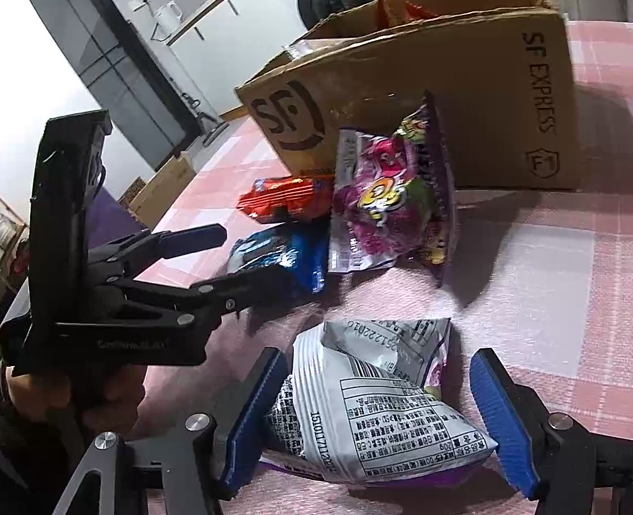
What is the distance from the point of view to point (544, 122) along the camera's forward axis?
131 millimetres

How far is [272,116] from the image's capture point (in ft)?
0.714

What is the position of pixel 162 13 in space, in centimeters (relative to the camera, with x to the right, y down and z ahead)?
(-146.9, -211.2, 222.2)

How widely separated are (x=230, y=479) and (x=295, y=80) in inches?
7.71

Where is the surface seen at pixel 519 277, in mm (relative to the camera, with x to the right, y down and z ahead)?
(103, 10, 154)

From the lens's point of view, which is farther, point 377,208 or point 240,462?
point 377,208

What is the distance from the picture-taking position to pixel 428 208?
151 millimetres

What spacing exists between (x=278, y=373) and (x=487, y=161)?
0.506ft

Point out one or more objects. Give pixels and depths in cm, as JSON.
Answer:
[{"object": "box", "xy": [447, 96], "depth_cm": 15.0}, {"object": "blue packet", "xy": [280, 258], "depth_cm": 19.3}, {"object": "silver-and-purple packet", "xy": [374, 414], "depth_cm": 9.3}]

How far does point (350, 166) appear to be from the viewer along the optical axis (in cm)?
18.5

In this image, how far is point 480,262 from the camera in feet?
0.556

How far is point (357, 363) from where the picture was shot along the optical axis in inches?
4.45

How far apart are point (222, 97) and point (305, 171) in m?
3.050

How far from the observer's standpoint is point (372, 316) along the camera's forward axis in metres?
0.185

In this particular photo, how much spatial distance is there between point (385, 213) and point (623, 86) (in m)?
0.287

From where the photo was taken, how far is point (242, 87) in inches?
8.16

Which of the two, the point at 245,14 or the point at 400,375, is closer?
the point at 400,375

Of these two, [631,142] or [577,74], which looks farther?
[577,74]
